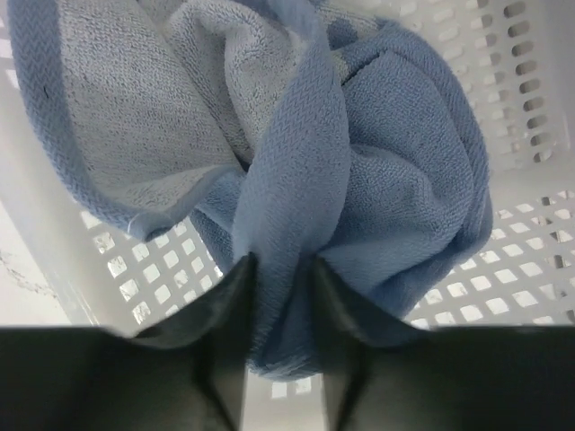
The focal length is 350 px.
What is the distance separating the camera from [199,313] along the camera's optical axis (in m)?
0.088

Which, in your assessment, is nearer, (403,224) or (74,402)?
(74,402)

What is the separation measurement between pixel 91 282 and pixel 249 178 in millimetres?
183

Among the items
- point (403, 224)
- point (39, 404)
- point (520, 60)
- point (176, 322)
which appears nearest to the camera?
point (39, 404)

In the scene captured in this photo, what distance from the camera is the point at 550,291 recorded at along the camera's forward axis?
212mm

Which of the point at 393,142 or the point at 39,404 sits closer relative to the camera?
the point at 39,404

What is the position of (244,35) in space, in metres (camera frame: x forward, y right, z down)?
(0.145, -0.017, -0.075)

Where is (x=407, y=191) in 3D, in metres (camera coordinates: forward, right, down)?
(0.143, 0.050, -0.010)

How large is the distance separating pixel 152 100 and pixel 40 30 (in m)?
0.040

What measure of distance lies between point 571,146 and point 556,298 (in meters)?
0.093

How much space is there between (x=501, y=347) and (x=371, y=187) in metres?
0.114

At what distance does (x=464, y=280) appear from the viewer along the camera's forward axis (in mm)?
216

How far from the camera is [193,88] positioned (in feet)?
0.469

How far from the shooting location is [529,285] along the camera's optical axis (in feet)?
0.695

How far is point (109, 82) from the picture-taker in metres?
0.128

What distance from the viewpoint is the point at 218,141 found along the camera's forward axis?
14.8cm

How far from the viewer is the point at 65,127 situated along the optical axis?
0.122 m

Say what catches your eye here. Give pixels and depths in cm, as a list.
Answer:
- light blue towel (377, 171): 14.3 cm
